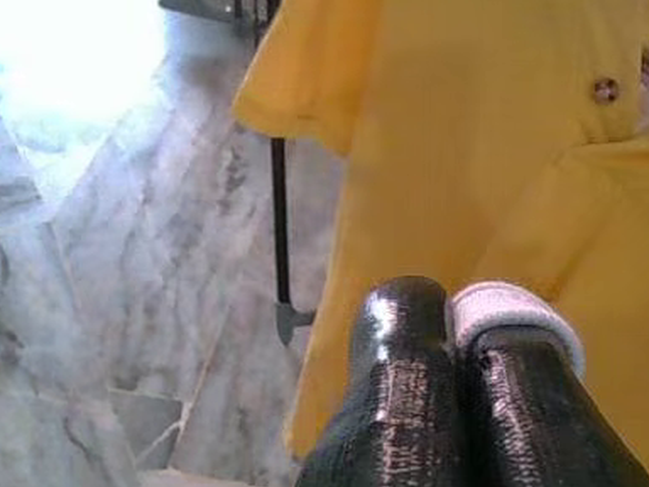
Prompt: Tell me the distance from the viewpoint to the point at (230, 371). Report lengths in millimetres. Tell me briefly.
Response: Estimated at 955 millimeters.

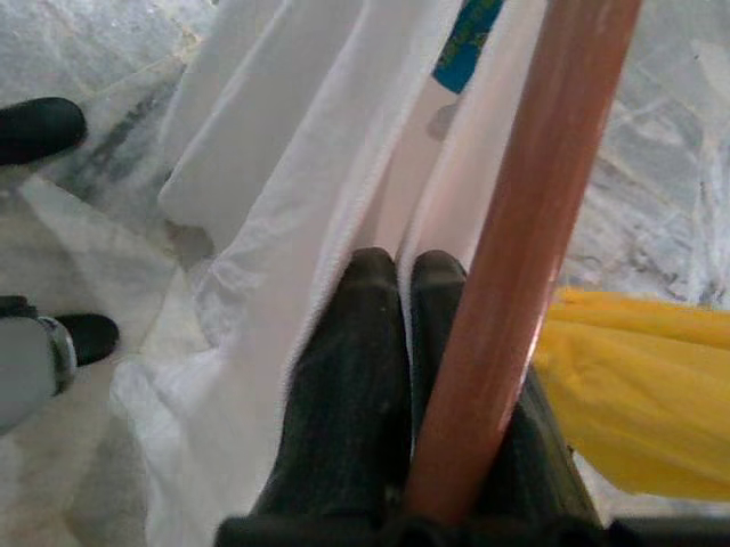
Prompt: Tell me the distance from the viewpoint to the point at (61, 286). Report lengths in millimetres. Tell me briefly.
Response: Estimated at 612 millimeters.

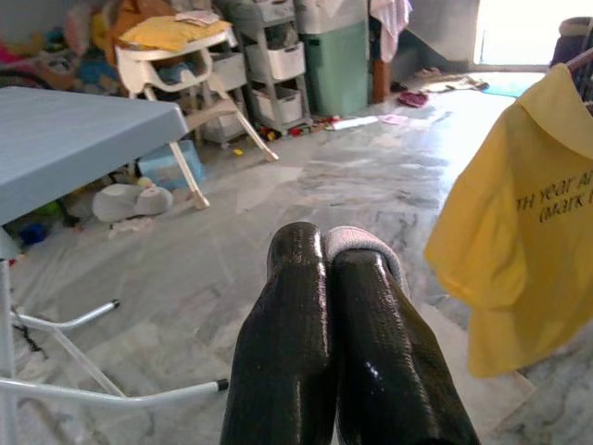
Prompt: Tell me the distance from the viewpoint to the point at (578, 202). Report lengths in millimetres. Tell me briefly.
Response: Estimated at 529 millimeters.

